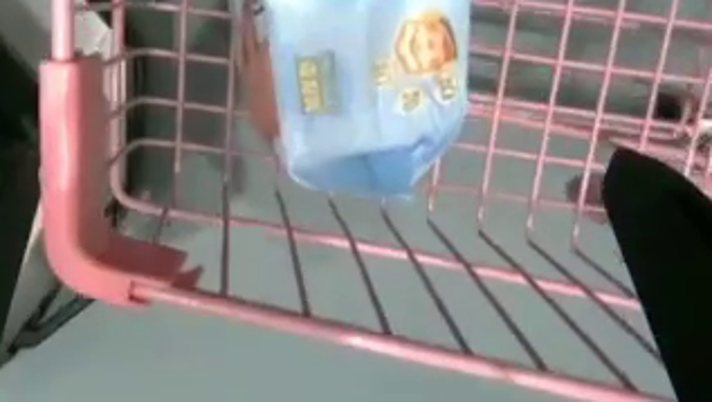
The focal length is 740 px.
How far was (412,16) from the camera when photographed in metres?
0.239

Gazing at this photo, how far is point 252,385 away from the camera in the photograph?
3.338 ft

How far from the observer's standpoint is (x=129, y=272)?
0.812 ft

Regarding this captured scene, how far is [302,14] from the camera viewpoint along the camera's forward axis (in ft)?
0.765

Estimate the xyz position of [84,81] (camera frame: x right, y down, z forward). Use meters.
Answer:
(-0.088, -0.038, 0.229)

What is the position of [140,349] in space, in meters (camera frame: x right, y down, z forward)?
(-0.303, 0.209, 1.005)

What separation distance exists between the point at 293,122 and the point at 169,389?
87.4 cm

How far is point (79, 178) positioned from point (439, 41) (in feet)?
0.414

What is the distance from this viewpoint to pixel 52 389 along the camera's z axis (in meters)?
1.042

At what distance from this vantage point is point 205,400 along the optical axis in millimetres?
1031

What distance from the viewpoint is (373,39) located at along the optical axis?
0.239 metres

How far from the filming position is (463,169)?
945 millimetres

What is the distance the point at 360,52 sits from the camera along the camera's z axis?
0.240 meters

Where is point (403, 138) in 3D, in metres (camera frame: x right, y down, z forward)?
(0.015, -0.021, 0.252)
